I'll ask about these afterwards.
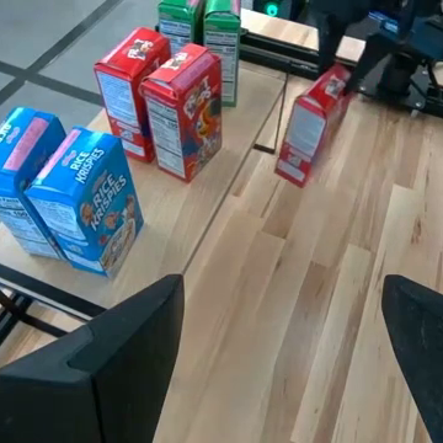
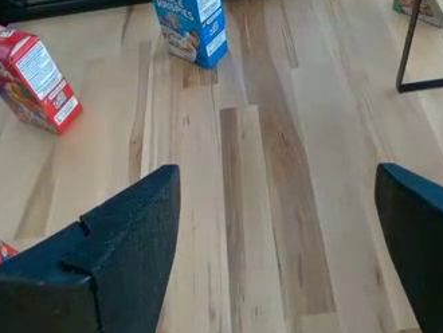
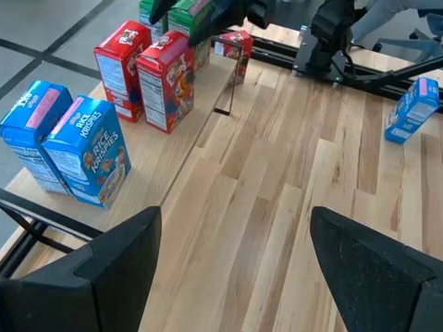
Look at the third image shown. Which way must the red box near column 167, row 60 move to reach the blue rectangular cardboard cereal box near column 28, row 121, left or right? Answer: Left.
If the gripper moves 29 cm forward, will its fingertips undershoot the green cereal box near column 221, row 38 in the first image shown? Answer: Yes.
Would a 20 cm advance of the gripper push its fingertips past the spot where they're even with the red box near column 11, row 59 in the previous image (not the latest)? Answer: No.
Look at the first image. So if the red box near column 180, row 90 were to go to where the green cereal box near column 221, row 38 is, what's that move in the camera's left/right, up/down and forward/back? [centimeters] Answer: 3.0 cm to the right, 8.4 cm up and 8.1 cm forward.
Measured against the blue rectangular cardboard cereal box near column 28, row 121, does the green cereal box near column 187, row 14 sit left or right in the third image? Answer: Right.
